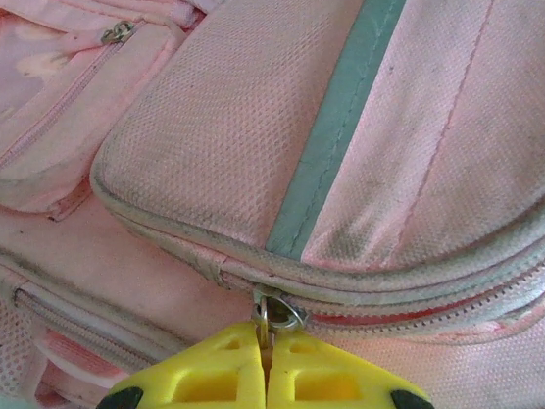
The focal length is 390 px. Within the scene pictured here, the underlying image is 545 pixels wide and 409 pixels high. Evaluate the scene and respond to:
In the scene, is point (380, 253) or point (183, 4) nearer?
point (380, 253)

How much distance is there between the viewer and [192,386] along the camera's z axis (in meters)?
0.07

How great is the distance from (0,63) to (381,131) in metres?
0.21

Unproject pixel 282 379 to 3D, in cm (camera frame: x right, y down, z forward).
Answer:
(0.2, 3.1, 6.8)

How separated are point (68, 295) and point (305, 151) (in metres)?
0.09

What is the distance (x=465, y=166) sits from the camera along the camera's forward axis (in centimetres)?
9.0

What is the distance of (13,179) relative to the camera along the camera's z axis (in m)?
0.14

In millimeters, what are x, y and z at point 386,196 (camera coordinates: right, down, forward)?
(25, -2, 86)

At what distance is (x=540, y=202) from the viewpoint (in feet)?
0.26

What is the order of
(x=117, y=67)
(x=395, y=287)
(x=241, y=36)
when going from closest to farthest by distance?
(x=395, y=287), (x=241, y=36), (x=117, y=67)

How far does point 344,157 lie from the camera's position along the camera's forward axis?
9.1cm

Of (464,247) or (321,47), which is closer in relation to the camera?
(464,247)

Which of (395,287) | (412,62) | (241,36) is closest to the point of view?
(395,287)

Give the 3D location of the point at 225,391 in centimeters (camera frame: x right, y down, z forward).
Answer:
(-0.9, 3.5, 7.2)

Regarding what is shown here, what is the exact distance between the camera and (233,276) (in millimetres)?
90

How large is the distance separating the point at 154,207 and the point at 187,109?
1.36 inches

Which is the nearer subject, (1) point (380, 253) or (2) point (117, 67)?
(1) point (380, 253)

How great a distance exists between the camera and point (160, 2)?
0.624 ft

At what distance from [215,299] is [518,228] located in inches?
2.88

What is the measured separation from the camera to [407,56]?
0.11 meters

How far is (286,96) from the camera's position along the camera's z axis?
0.351 feet

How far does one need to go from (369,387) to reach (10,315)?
14.5cm
